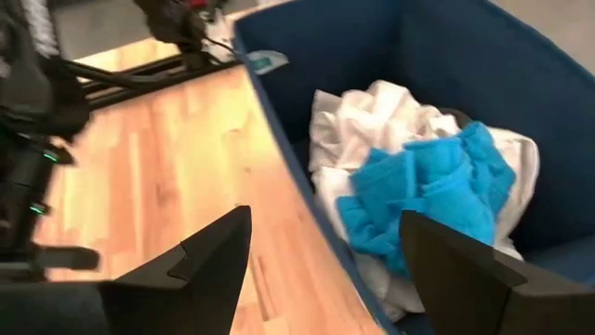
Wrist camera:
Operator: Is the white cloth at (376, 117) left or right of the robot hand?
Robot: Right
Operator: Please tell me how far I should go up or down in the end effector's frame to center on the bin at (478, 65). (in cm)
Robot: 4.6 cm up
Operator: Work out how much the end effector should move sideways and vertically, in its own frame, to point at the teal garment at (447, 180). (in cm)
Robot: 11.3 cm to the right and 4.0 cm down
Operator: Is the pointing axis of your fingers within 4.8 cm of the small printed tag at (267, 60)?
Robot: No
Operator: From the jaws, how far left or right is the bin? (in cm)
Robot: 21.4 cm to the right
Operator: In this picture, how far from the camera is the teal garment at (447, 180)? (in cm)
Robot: 25.0 cm
